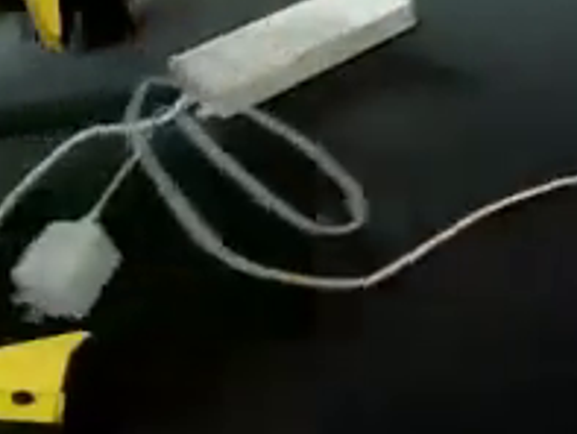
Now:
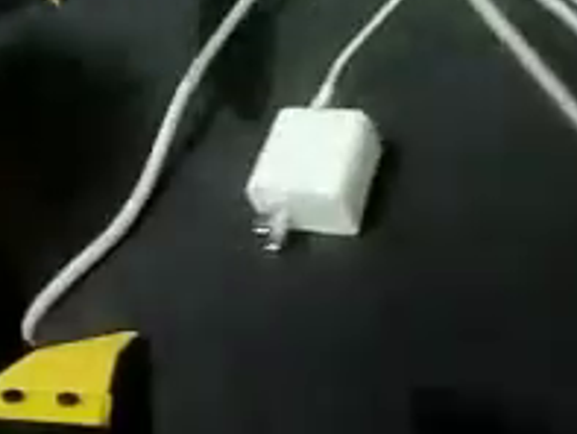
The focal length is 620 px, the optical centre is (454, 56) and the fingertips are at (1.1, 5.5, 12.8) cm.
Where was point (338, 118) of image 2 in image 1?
[86, 230]
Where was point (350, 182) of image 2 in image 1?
[86, 278]
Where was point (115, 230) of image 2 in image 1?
out of view
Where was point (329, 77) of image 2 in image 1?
[98, 205]
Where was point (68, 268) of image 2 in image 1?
out of view
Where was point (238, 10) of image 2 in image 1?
[50, 159]
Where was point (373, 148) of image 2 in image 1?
[111, 254]
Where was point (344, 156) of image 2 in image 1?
[84, 258]
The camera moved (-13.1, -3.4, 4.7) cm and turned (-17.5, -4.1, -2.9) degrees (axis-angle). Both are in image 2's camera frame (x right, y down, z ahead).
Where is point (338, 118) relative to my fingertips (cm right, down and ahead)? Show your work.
Same point in image 1: (86, 230)
Lens distortion: too large to triangulate
Estimated depth ≈ 25.9 cm
Right of the camera ≈ -5.0 cm
Down from the camera ≈ 2.6 cm
Offset = (right, down, depth) - fingertips = (-5.0, 2.6, 25.9) - (1.1, 5.5, 12.8) = (-6.1, -2.9, 13.1) cm
Between the fingers? no
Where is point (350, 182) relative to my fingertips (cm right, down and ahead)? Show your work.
Same point in image 1: (86, 278)
Lens distortion: too large to triangulate
Estimated depth ≈ 24.1 cm
Right of the camera ≈ -4.2 cm
Down from the camera ≈ 5.0 cm
Offset = (right, down, depth) - fingertips = (-4.2, 5.0, 24.1) - (1.1, 5.5, 12.8) = (-5.3, -0.5, 11.3) cm
Between the fingers? no
